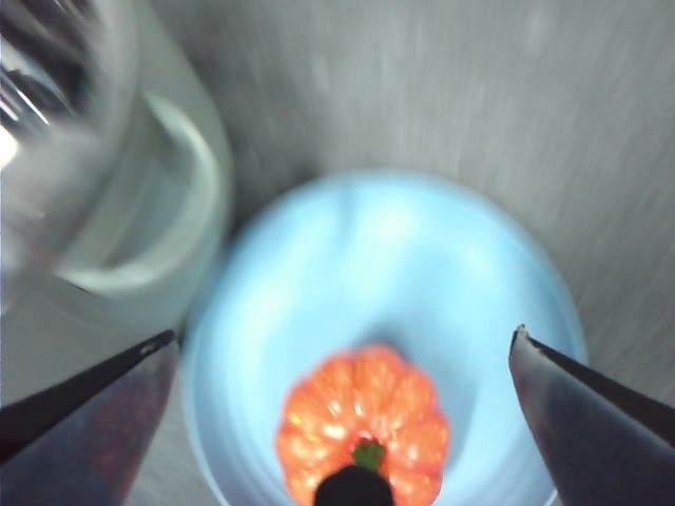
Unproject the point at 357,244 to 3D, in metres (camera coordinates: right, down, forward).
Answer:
(0.007, -0.005, 0.284)

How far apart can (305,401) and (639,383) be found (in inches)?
7.05

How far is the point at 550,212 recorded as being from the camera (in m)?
0.284

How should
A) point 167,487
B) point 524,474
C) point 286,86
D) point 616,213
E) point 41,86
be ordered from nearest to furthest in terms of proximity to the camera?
point 41,86 → point 524,474 → point 167,487 → point 616,213 → point 286,86

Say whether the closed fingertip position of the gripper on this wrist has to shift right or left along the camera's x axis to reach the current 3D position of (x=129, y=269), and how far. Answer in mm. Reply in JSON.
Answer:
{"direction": "left", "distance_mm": 75}

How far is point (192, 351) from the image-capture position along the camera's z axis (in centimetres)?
25.2

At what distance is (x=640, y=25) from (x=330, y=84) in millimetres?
209

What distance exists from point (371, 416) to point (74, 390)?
13.4 cm

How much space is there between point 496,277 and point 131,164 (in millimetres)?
194

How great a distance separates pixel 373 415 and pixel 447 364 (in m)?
0.075

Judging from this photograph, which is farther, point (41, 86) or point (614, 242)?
point (614, 242)

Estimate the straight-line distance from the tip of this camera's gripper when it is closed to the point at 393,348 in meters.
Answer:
0.139

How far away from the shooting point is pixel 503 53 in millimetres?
317

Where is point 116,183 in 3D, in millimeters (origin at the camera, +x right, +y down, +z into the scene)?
(-81, -24, 168)

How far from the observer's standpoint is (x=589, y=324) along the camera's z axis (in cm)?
26.4

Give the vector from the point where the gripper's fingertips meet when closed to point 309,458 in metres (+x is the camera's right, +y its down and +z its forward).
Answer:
(-0.015, 0.061, 0.068)

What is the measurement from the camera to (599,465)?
9.4 cm

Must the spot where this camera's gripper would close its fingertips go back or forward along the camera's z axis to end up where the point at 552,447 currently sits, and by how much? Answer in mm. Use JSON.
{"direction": "back", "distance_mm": 23}

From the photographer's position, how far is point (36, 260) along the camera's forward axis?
0.154m

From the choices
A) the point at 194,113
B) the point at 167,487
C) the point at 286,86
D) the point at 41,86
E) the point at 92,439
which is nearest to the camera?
the point at 92,439

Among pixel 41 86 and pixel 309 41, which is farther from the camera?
pixel 309 41

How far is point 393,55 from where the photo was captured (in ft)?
1.062

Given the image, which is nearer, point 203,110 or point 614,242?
point 203,110

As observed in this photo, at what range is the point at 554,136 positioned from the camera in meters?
0.298

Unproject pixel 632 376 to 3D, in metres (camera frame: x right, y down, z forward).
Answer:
(0.153, 0.067, 0.255)

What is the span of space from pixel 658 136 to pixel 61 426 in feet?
1.098

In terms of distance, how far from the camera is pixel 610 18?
0.318m
